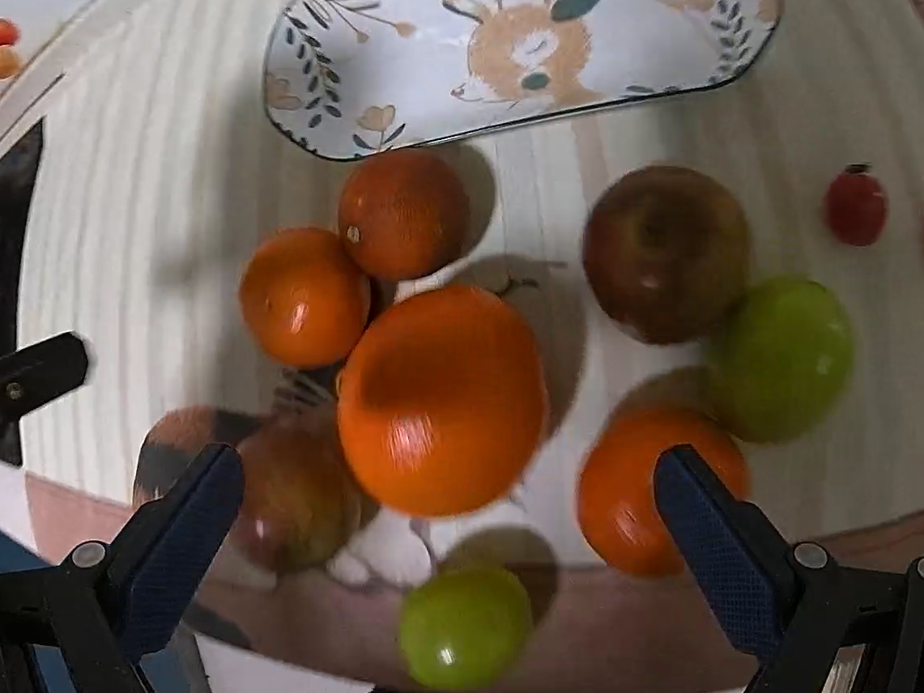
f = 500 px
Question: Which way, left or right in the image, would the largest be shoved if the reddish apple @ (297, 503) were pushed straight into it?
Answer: right

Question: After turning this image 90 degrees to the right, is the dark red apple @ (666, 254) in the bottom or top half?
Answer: bottom

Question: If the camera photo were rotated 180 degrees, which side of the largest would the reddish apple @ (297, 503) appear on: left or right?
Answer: right

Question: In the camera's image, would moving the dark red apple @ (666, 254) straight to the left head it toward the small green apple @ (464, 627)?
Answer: yes

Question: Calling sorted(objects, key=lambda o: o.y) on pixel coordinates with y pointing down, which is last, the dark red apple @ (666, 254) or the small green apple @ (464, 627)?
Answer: the small green apple

